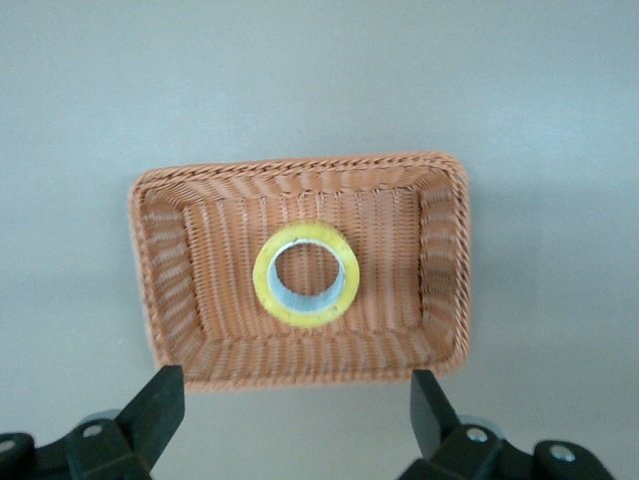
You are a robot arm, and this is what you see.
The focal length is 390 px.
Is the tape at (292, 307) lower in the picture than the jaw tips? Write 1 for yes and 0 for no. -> 0
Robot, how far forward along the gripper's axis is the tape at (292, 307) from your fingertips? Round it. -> Approx. 27 cm
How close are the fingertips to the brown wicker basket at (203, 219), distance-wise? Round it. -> Approx. 33 cm
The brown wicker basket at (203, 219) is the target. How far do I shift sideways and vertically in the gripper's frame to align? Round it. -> Left 13 cm and up 7 cm
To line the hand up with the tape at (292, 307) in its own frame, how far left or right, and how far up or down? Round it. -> Left 2 cm and down 3 cm
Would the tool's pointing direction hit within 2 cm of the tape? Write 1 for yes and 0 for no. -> 0
